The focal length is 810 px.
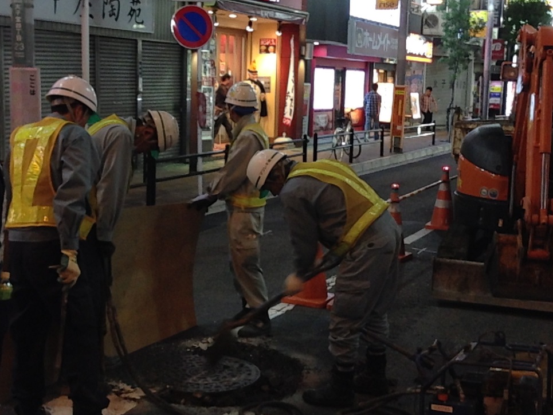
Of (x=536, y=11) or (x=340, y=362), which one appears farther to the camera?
(x=536, y=11)

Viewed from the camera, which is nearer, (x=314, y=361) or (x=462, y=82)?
(x=314, y=361)

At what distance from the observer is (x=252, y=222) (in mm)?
6782

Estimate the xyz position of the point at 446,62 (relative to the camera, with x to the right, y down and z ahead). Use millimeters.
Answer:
(8109, -6949, 38555)

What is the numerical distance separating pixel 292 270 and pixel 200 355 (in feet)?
9.98

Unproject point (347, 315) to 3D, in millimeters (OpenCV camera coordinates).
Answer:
(468, 712, 5337)

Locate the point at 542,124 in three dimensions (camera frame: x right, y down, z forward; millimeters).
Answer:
(2367, -736, 7184)

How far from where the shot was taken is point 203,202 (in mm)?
6353

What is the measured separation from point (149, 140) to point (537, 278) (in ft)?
12.9

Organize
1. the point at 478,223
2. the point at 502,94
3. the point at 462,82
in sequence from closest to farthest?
the point at 478,223, the point at 502,94, the point at 462,82

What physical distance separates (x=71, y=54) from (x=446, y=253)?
9696 mm

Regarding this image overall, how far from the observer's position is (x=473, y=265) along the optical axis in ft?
25.4

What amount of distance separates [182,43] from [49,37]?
404 cm

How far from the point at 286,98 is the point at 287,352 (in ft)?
61.1

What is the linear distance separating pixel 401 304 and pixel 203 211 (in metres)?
2.50

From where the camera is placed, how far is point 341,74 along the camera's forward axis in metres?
29.0

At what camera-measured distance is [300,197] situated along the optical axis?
5.17 metres

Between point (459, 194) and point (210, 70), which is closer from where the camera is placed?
point (459, 194)

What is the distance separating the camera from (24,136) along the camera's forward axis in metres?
4.49

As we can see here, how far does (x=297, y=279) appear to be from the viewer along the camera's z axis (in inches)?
200

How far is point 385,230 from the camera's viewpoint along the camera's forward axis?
17.5 feet

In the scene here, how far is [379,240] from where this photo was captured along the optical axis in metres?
5.28

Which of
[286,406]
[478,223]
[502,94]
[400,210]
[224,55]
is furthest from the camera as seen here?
[502,94]
